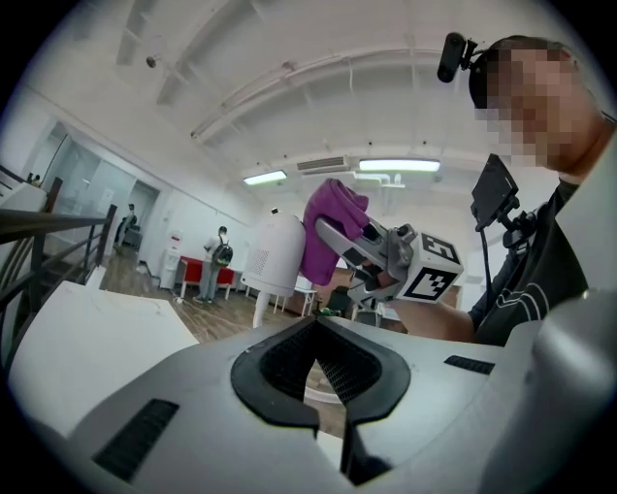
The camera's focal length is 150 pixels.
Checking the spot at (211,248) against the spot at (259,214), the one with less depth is the spot at (211,248).
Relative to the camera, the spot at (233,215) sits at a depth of 4.62 meters.
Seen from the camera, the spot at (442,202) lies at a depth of 2.91 meters.
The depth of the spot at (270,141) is 2.94 meters.
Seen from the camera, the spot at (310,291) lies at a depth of 3.58 meters.
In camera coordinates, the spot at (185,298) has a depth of 2.76 meters.
